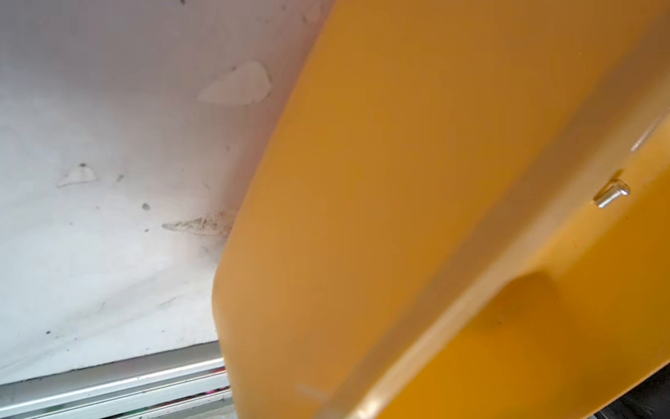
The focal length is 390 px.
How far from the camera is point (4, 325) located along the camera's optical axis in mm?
107

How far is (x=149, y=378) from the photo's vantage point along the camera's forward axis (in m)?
0.176

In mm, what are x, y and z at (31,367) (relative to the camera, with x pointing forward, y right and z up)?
(127, -117, -57)

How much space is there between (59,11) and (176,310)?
0.107 metres

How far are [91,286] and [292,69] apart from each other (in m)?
0.090

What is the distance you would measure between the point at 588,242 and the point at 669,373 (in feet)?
0.675

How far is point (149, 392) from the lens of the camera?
0.614 feet

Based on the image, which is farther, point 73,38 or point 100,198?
point 100,198

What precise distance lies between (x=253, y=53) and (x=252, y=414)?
0.246ft

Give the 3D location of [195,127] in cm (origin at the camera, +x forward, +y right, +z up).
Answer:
(9.5, -3.6, 1.9)

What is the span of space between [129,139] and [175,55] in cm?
2.3

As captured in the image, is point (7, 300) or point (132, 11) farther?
point (7, 300)

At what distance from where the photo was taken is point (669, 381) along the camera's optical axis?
1.148 feet

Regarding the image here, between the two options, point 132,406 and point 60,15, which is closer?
point 60,15

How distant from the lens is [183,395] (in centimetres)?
20.8

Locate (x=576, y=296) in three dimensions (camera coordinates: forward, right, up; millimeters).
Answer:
(234, 126, -45)

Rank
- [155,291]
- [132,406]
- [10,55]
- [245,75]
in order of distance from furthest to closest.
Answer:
[132,406] → [155,291] → [245,75] → [10,55]

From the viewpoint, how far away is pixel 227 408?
0.241 metres

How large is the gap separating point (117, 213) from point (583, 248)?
0.236m

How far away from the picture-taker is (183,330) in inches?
6.16

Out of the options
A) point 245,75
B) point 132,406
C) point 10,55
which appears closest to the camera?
point 10,55

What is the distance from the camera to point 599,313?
0.747 feet

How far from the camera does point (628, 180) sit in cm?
22.6
